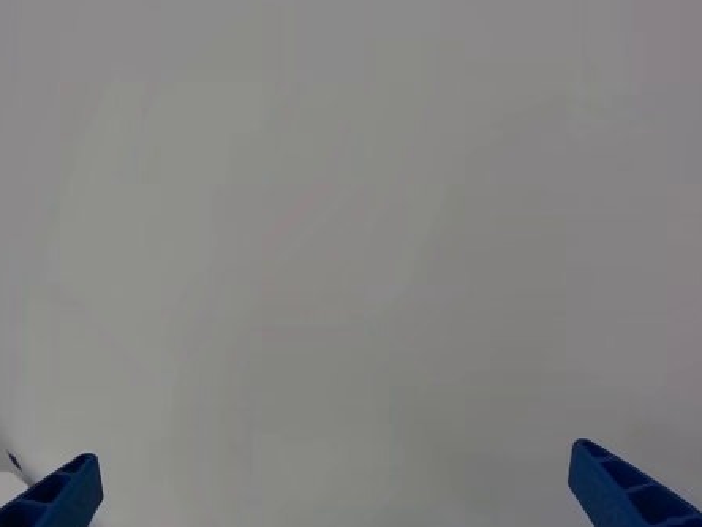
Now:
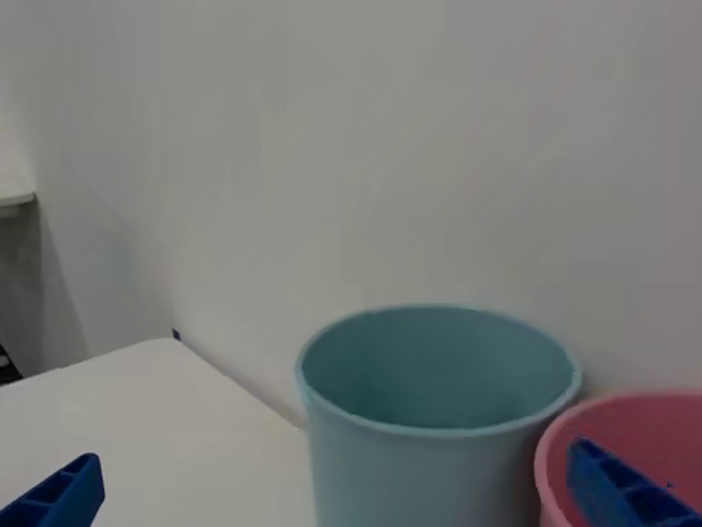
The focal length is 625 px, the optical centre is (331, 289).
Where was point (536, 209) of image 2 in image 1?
[545, 418]
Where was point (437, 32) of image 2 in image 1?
[279, 48]
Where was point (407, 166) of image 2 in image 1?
[268, 299]
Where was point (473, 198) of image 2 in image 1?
[404, 373]
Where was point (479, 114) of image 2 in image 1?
[396, 220]
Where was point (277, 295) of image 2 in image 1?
[118, 446]
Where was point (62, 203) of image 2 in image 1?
out of view
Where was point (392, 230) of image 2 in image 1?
[264, 396]
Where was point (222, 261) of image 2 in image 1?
[39, 386]
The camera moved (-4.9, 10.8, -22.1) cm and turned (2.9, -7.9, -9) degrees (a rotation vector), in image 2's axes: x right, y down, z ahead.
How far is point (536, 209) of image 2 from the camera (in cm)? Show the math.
Match in image 1: (545, 418)
Lens distortion: small
Without the rotation = (545, 418) rotated by (-2.9, 7.9, 9) degrees = (622, 501)
Shift in y = 501 − 209 = 292 px
Pixels from centre = 501 − 289 = 212 px
Depth = (focal length × move down − pixels from centre × move ahead) ÷ shift = (625 × 10.8 − 212 × (-22.1)) ÷ 292 = (6750 − (-4685.2)) ÷ 292 = 11435.2 ÷ 292 = 39.2 cm
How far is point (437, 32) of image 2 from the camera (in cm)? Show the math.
Match in image 1: (279, 48)
Lens distortion: small
Without the rotation = (279, 48) rotated by (-2.9, 7.9, 9) degrees = (400, 85)
Shift in y = 85 − 32 = 53 px
Pixels from centre = 85 − 289 = -204 px
Depth = (focal length × move down − pixels from centre × move ahead) ÷ shift = (625 × 10.8 − (-204) × (-22.1)) ÷ 53 = (6750 − 4508.4) ÷ 53 = 2241.6 ÷ 53 = 42.3 cm
